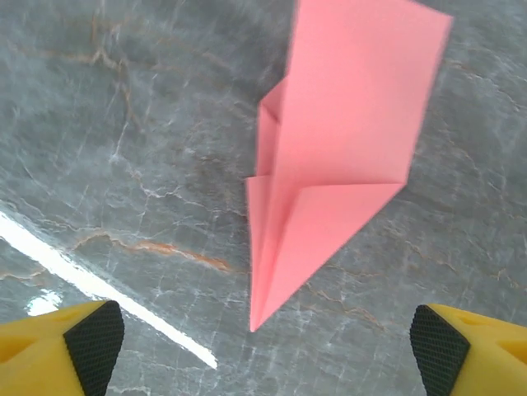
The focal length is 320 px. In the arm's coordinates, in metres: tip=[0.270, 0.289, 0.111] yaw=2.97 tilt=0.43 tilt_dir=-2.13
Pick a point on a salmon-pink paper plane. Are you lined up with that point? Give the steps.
Salmon-pink paper plane: at (338, 157)
Spot straight below the gripper: (239, 246)
Error right in the picture ≈ 0.057 m
Error up in the picture ≈ 0.051 m
Picture right, in the arm's axes = (cos(yaw), sin(yaw)) = (cos(2.97), sin(2.97)) = (-0.985, 0.171)
Picture up, in the arm's axes = (-sin(yaw), cos(yaw)) = (-0.171, -0.985)
Move = error right × picture right + error up × picture up = 0.057 × (-0.985, 0.171) + 0.051 × (-0.171, -0.985) = (-0.065, -0.040) m
New position = tip + move = (0.270, 0.289) + (-0.065, -0.040) = (0.205, 0.249) m
Distance to move = √((-0.065)² + (-0.040)²) = 0.076 m
Lined up (within 0.02 m)? 0.076 ≥ 0.02, so no
